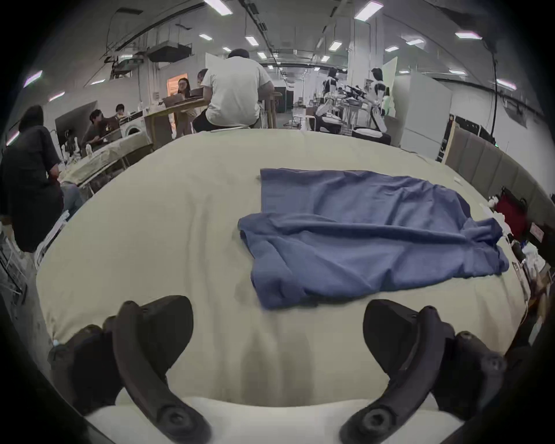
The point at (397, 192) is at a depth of 31.1 cm.
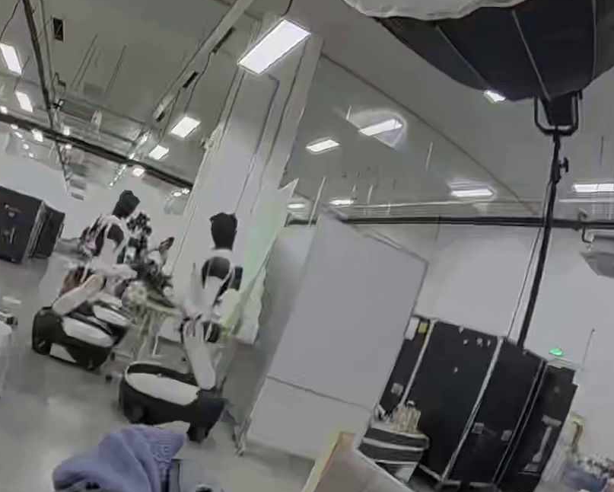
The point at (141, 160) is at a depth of 784.8 cm.
